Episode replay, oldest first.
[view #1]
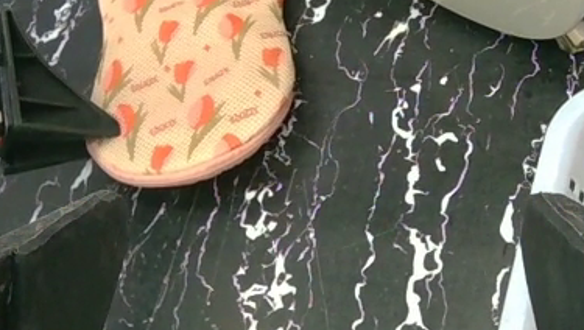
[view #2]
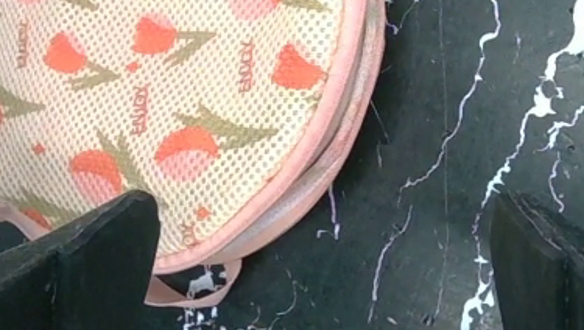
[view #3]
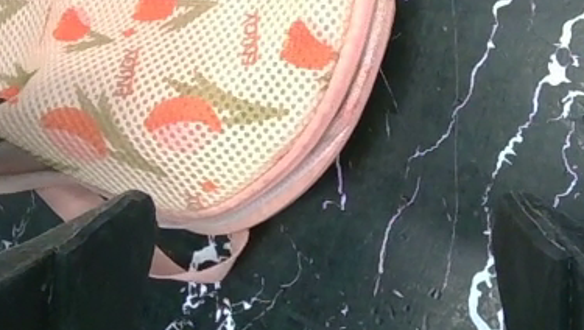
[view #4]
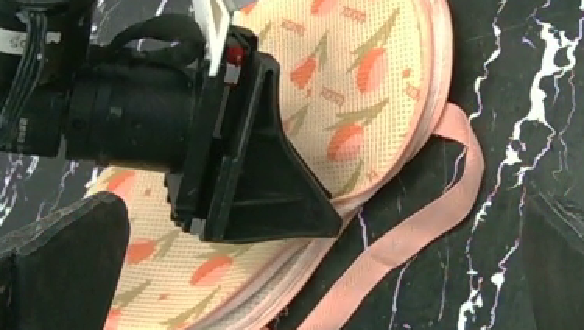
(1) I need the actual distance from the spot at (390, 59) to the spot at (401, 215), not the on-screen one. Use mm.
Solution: About 92 millimetres.
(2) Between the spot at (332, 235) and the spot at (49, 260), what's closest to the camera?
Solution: The spot at (49, 260).
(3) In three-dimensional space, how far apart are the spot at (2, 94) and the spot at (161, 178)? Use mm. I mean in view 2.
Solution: About 102 millimetres.
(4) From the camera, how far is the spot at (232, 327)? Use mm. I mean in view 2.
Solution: About 325 millimetres.
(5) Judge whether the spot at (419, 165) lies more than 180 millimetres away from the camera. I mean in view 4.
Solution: Yes.
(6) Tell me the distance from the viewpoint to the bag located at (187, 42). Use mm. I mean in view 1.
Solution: About 552 millimetres.
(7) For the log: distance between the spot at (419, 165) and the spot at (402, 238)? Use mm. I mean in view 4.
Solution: About 46 millimetres.
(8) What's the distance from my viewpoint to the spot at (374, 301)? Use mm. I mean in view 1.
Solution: About 433 millimetres.
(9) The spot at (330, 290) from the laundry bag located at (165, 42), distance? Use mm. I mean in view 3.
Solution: About 125 millimetres.
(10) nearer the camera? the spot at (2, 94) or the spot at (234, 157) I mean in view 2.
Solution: The spot at (234, 157).
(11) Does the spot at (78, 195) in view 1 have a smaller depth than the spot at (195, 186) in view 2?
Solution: No.
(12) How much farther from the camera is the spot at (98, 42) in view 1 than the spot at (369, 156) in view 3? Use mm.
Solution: 388 millimetres.
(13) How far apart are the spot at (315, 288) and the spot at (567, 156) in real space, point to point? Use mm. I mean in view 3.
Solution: About 122 millimetres.
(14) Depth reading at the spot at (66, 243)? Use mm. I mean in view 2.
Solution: About 109 millimetres.
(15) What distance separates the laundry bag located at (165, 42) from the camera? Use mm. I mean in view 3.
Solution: About 271 millimetres.
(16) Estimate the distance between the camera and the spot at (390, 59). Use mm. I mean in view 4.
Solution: About 393 millimetres.
